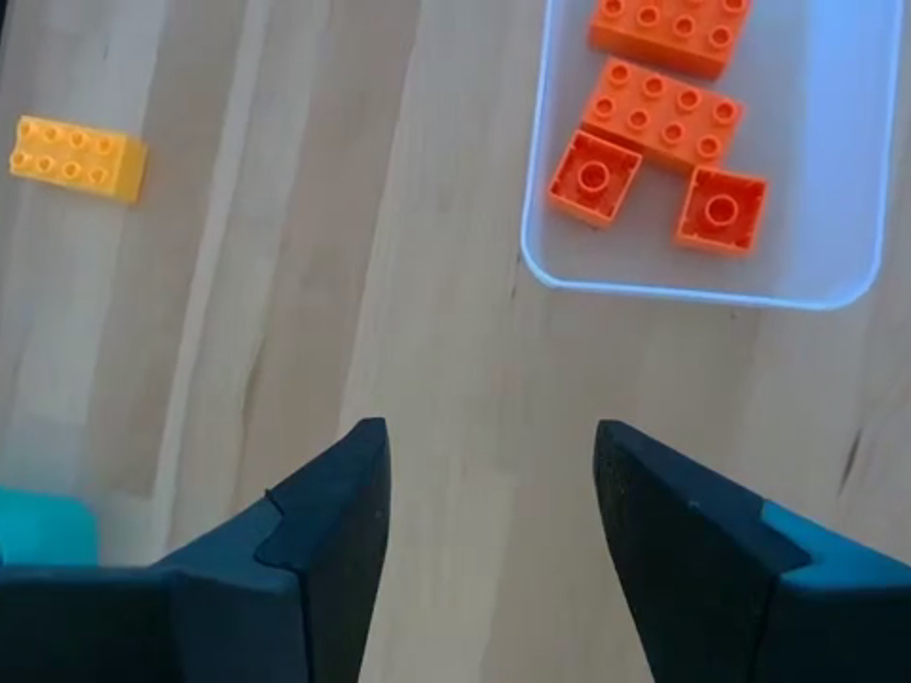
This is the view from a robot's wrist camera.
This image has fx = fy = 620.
Question: To approach the eight-stud orange block at (678, 35) from its side facing toward the gripper, should you come in from the right or left, in the camera's view?
Answer: left

Question: If pixel rows were numbered from the bottom of the photo upward, which of the four-stud red-orange block at (596, 169) or the eight-stud orange block at (678, 35) would sit on a lower-numbered row?
Answer: the four-stud red-orange block

Question: If the robot turned its wrist camera as little as possible so that the four-stud red-orange block at (596, 169) just slipped out of view, would it turn right or left?
Answer: left

Question: Suppose the photo is turned upside down. Does the eight-stud orange block at (678, 35) end up nearer the bottom than the four-stud red-orange block at (596, 169)?
Answer: yes

